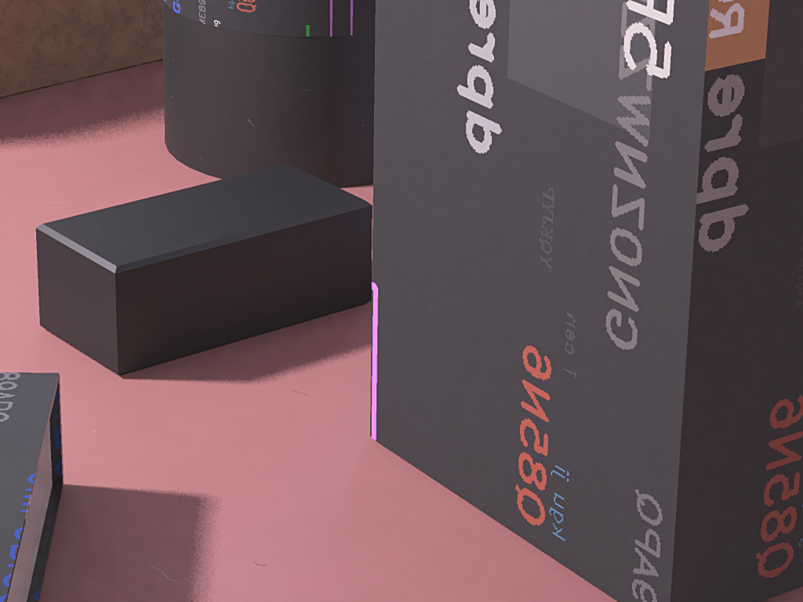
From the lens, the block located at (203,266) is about 22 in away.
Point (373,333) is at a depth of 20 in.
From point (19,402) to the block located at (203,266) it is 3 in.
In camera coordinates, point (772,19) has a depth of 16 in.
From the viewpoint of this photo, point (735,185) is 17 in away.
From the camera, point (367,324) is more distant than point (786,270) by 5 in.
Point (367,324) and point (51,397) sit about 4 in from each other.
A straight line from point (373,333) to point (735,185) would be 4 in long.
